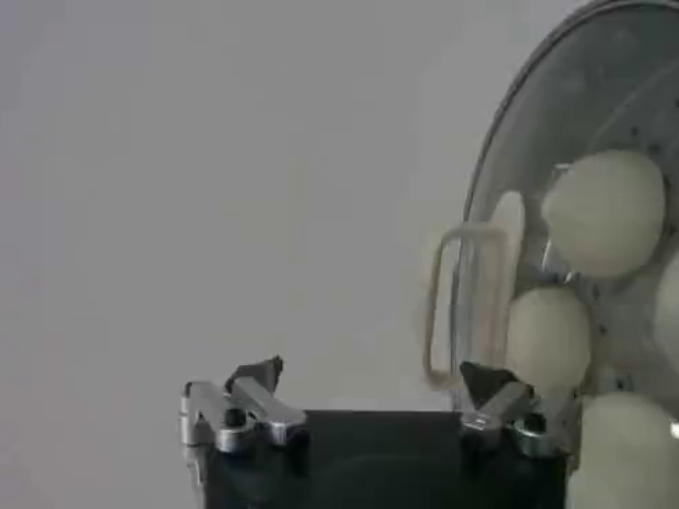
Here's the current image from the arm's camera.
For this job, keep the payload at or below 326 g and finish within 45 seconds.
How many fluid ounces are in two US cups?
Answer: 16 fluid ounces
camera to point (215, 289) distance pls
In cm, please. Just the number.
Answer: 54.1
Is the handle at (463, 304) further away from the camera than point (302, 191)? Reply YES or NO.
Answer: NO.
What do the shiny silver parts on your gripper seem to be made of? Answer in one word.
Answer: Metal
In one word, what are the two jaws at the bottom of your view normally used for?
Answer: Gripping
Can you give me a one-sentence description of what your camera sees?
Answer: Part of a round, see-through container with several rounded white items in it and a pale loop handle at its side sits on a plain light surface, with a gripper at the bottom of the view.
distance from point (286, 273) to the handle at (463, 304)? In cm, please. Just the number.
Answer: 24.4
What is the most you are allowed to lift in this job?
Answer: 326 g
